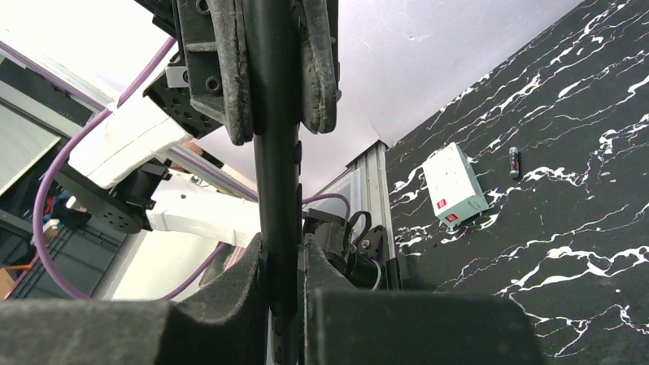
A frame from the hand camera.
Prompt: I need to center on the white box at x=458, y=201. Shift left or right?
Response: right

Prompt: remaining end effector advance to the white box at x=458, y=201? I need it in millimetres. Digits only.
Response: 191

